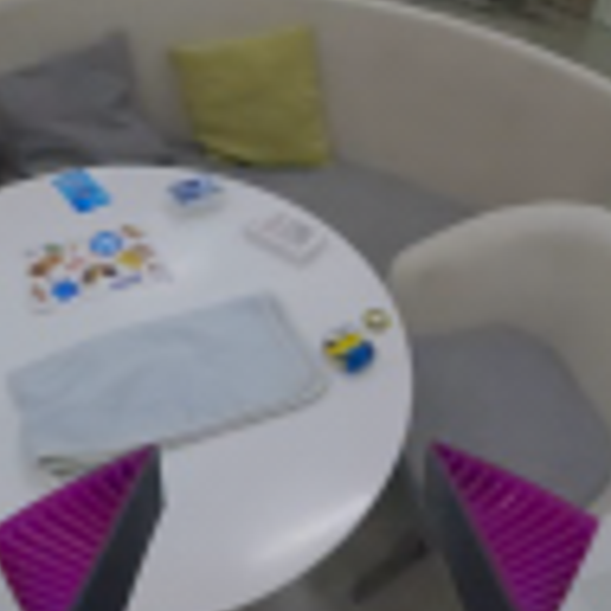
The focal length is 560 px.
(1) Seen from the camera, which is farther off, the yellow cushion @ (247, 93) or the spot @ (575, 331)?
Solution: The yellow cushion
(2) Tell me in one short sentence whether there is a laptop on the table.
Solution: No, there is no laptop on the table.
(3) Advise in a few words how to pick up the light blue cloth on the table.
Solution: Pinch a folded edge and lift gently.
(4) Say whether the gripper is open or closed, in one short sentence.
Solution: The gripper is open.
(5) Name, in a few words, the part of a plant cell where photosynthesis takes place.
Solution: The chloroplast
